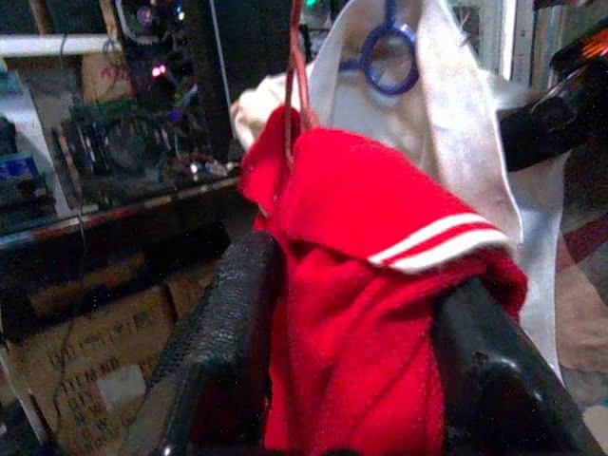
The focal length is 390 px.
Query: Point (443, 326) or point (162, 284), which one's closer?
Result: point (443, 326)
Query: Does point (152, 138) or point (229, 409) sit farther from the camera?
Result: point (152, 138)
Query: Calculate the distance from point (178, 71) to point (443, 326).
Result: 921 mm
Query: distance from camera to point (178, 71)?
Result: 855 mm
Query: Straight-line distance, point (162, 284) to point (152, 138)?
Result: 366 mm
